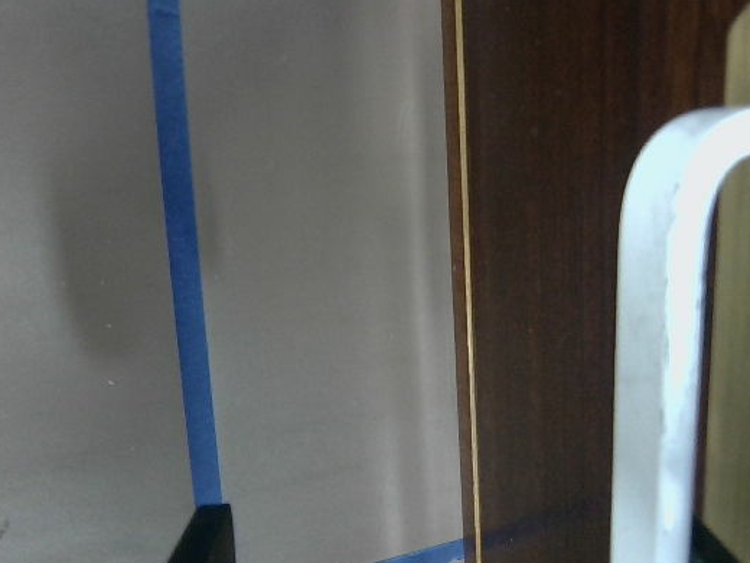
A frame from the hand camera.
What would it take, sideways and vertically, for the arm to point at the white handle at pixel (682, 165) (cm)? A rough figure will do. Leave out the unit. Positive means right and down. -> (+4, -8)
